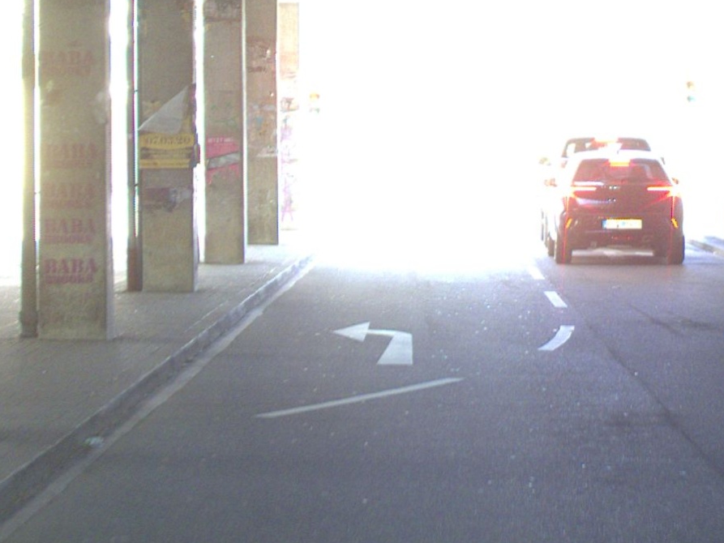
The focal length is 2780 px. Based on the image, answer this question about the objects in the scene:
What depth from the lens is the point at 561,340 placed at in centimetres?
2241

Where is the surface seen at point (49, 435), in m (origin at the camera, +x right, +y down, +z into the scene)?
(-1.53, 0.80, 13.71)

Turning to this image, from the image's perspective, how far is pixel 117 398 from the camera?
15670 mm

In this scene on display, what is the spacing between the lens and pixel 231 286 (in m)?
28.2

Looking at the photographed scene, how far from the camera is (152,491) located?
12339mm

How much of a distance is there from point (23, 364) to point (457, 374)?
2.98 meters

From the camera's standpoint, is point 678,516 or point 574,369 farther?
point 574,369

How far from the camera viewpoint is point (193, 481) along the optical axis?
12.8 meters

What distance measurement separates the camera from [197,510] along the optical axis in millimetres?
11676

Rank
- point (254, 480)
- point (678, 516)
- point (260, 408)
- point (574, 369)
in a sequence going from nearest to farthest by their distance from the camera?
1. point (678, 516)
2. point (254, 480)
3. point (260, 408)
4. point (574, 369)

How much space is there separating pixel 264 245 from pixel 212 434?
1996 centimetres

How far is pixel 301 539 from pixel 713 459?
3473 mm

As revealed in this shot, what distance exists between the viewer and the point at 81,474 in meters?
13.0

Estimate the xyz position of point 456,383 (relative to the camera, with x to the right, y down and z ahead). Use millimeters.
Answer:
(614, 726, 18146)

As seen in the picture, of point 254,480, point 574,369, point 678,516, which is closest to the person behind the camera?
point 678,516

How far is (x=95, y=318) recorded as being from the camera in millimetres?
20506

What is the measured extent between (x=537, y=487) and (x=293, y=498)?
46.3 inches

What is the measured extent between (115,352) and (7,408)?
385 centimetres

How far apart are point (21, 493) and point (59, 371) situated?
5663 mm

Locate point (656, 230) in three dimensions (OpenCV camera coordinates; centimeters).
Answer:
(398, -55, 3748)

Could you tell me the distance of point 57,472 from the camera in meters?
12.7
